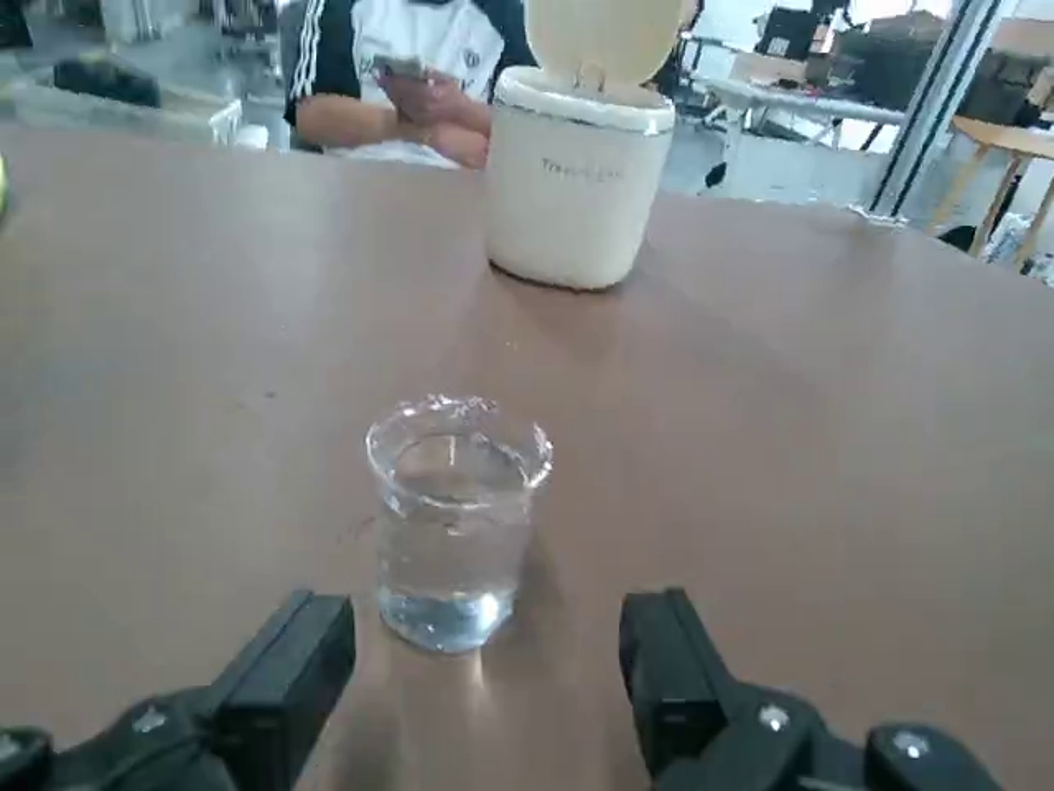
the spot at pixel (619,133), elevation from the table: 12.0 cm.
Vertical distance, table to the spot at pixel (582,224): 5.5 cm.
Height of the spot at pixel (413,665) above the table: 0.0 cm.
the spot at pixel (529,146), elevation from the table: 10.1 cm.
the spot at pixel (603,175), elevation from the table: 9.2 cm.
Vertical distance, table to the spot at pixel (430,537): 5.8 cm.
